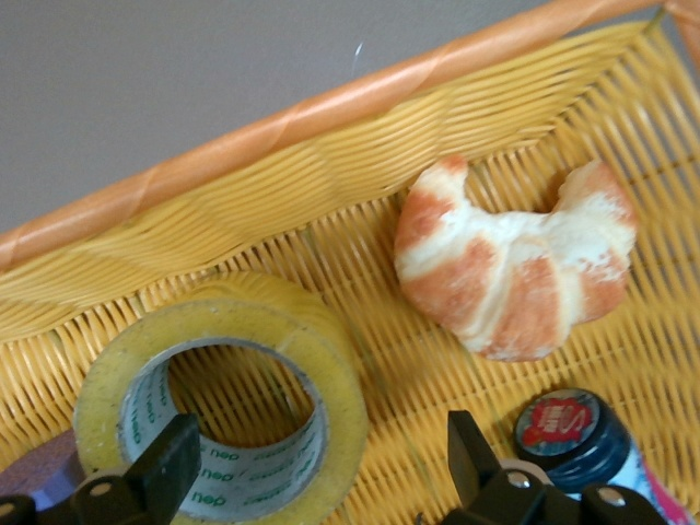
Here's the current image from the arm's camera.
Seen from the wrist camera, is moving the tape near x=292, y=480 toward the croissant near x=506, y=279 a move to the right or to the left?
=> Right
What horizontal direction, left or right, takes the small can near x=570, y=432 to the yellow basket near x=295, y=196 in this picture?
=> Left
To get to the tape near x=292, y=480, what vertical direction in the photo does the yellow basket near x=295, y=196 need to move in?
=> Down
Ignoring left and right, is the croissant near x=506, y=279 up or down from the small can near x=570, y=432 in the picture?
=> Up
